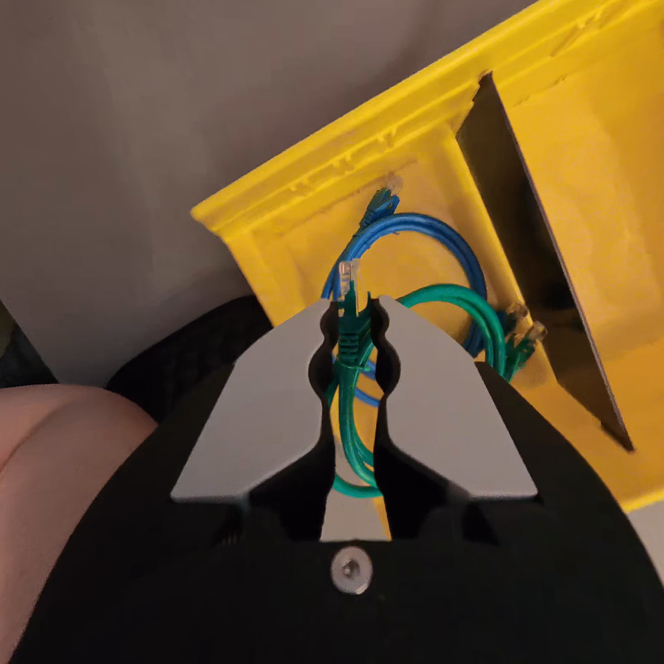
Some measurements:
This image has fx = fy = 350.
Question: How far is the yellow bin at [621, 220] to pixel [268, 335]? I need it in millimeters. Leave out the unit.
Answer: 249

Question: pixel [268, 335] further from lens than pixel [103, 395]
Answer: no

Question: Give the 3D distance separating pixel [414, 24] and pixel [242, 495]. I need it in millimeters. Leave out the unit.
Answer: 272

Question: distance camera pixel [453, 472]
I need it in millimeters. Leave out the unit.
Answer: 67

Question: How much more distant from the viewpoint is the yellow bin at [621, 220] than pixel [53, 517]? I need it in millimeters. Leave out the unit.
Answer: 34

